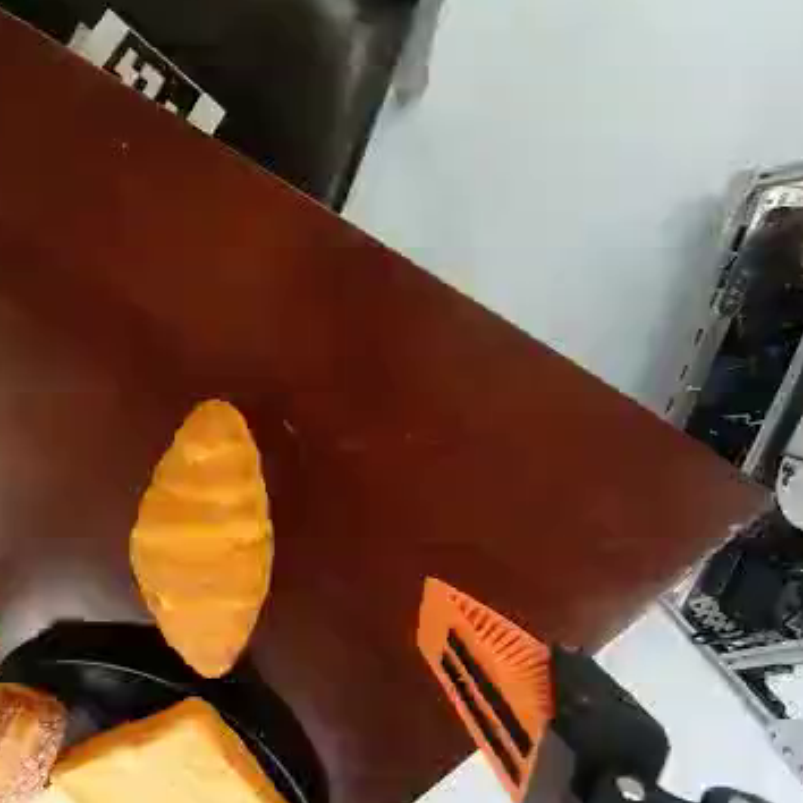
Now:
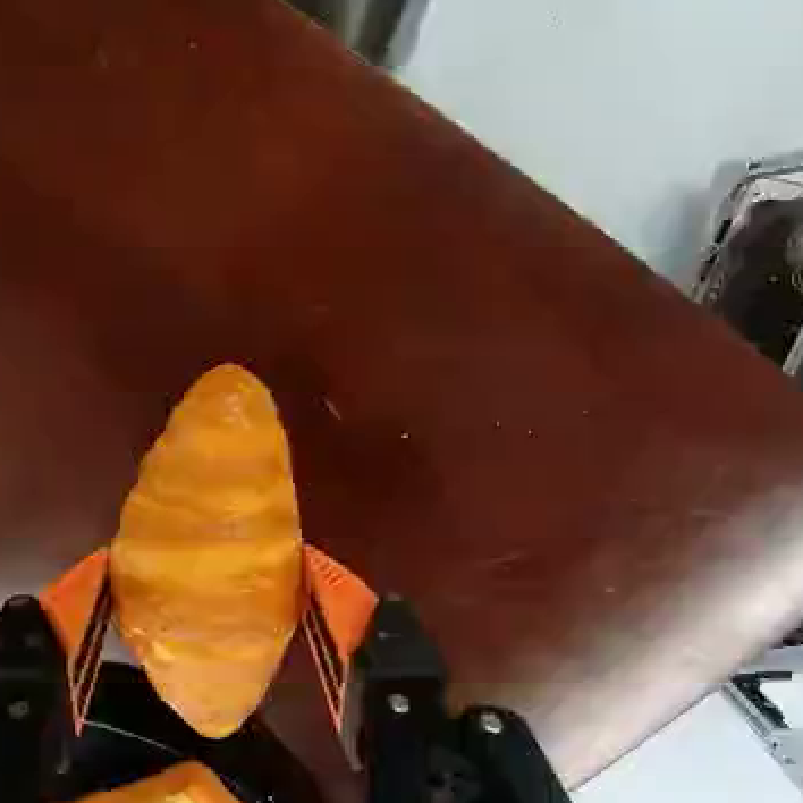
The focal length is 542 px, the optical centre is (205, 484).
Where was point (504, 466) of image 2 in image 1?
[419, 470]
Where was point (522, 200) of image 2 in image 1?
[413, 282]
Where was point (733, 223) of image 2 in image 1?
[749, 230]
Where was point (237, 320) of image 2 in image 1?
[218, 367]
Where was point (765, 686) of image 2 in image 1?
[770, 680]
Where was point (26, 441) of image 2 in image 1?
[71, 454]
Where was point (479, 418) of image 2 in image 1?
[397, 435]
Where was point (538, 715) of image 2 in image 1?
hidden
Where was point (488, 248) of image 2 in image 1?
[392, 315]
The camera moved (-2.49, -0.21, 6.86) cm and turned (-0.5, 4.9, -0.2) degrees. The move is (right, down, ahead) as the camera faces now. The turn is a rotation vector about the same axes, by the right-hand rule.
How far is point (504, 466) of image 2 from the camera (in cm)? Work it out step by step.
Same point in image 1: (419, 470)
Lens distortion: small
With the camera's turn undone = (419, 470) rotated by (0.5, -4.9, 0.2) degrees = (367, 466)
Shift in x = 367 - 504 = -137 px
Pixels from centre = 367 - 205 = 162 px
Depth = (focal length * move right - pixels from centre * move ahead) / shift = (542 * (-2.49) - 162 * 6.86) / (-137) = (-1349.58 - 1111.32) / (-137) = -2460.9 / (-137) = 18.0 cm
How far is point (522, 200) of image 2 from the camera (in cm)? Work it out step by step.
Same point in image 1: (413, 282)
Lens distortion: small
With the camera's turn undone = (413, 282) rotated by (0.5, -4.9, 0.2) degrees = (363, 283)
Shift in x = 363 - 522 = -159 px
Pixels from centre = 363 - 205 = 158 px
Depth = (focal length * move right - pixels from centre * move ahead) / shift = (542 * (-2.49) - 158 * 6.86) / (-159) = (-1349.58 - 1083.88) / (-159) = -2433.46 / (-159) = 15.3 cm
